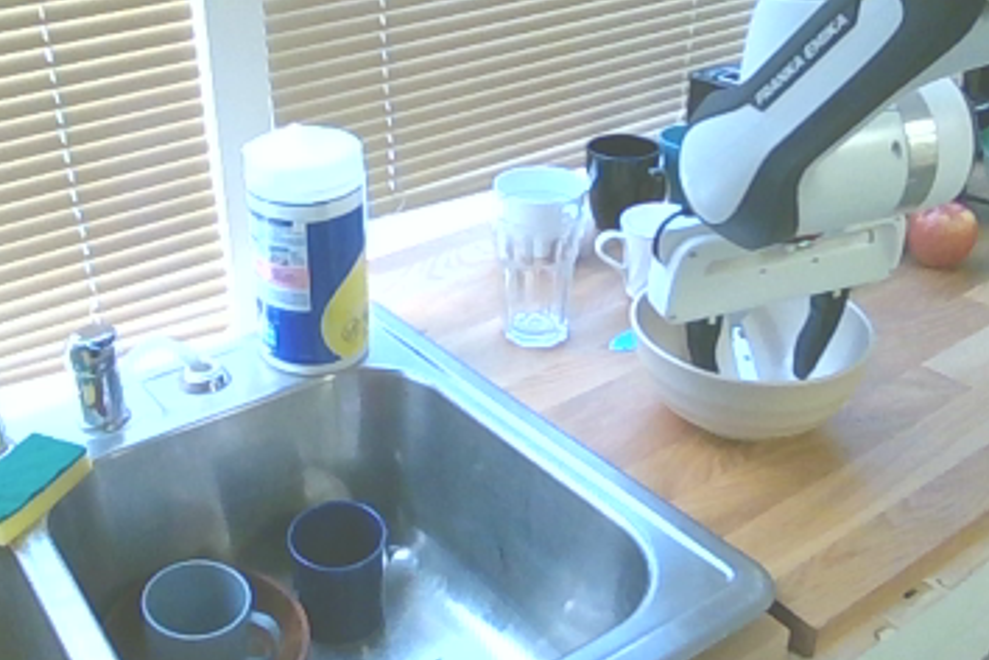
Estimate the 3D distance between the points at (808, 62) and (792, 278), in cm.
30.1
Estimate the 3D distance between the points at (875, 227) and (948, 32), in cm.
35.7
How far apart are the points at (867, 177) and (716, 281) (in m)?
0.190
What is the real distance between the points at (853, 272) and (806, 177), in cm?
26.5
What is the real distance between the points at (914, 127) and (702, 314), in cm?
23.4
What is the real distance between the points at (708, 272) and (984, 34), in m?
0.339
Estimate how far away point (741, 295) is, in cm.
83.0
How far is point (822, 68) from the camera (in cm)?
56.9
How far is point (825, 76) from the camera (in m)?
0.568
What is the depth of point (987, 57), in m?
0.514
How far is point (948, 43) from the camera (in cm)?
50.9
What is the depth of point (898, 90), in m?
0.543
